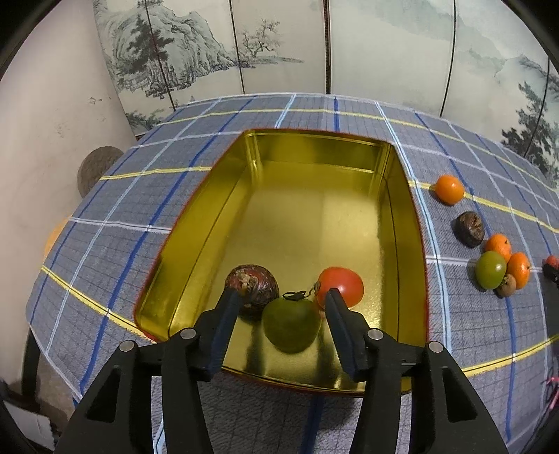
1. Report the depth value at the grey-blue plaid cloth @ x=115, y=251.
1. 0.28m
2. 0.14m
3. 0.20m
3
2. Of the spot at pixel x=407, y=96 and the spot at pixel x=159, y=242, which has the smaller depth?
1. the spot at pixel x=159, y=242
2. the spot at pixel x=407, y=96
1
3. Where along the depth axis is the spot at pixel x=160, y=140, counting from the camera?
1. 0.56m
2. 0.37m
2
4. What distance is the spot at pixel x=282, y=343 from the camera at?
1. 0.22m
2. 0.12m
2
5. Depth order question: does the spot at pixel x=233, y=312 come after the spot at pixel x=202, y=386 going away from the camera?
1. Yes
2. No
2
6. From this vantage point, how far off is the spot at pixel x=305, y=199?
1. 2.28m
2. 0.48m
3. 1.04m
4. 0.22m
4
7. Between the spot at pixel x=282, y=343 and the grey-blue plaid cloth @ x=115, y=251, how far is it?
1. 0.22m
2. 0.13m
1
